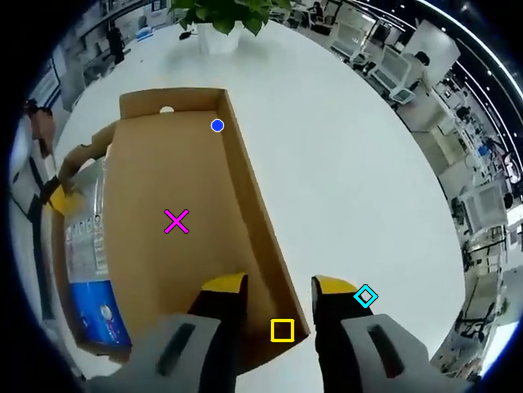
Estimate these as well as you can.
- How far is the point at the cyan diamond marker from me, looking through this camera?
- 8.2 in
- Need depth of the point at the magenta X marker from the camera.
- 5.6 in
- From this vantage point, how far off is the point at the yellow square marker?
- 5.0 in
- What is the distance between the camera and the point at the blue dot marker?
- 8.3 in
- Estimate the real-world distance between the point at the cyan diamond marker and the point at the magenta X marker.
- 10.8 in
